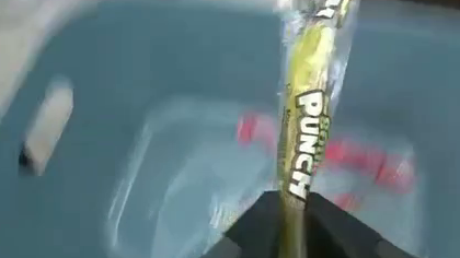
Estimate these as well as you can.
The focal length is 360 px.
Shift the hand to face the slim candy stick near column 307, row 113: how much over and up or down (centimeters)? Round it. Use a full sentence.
In the plane normal to the approach direction, the tool must move to align with the slim candy stick near column 307, row 113 by 0 centimetres to the right and 3 centimetres up.
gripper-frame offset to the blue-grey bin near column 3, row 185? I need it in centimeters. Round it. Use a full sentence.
It's 16 centimetres to the left, 4 centimetres down and 9 centimetres forward.
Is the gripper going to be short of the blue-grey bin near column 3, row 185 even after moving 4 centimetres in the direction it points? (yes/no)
Yes
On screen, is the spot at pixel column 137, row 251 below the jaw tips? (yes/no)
Yes.
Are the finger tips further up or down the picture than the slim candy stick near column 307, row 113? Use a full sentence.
In the picture, the finger tips appear further down.
